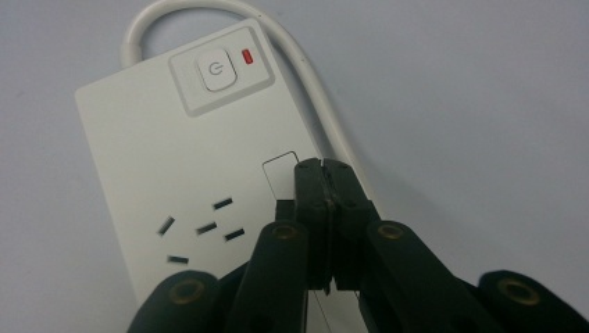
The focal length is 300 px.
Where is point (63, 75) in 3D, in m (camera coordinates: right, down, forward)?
(-0.122, -0.048, 0.158)

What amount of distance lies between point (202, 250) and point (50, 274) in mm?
85

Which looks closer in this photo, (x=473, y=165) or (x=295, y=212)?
(x=295, y=212)

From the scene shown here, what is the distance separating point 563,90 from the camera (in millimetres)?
142

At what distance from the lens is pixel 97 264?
0.14 meters

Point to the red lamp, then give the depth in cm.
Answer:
(246, 56), 12.3 cm

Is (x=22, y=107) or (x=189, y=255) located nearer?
(x=189, y=255)

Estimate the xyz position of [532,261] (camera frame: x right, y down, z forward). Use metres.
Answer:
(0.103, 0.041, 0.129)

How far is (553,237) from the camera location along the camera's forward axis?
0.13 m

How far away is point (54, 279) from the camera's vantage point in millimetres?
139

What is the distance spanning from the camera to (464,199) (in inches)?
5.34

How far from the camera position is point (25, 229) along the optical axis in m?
0.14

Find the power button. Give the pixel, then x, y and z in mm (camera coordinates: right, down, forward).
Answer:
(216, 68), at (-32, -40, 122)

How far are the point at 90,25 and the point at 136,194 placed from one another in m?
0.11

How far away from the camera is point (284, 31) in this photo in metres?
0.15

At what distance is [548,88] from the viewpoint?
0.468ft

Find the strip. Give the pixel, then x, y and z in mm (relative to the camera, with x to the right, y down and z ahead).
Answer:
(160,160), at (-53, -2, 120)

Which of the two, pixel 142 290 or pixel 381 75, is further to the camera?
pixel 381 75

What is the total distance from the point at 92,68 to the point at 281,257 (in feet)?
0.52

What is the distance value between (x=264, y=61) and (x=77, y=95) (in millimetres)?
82
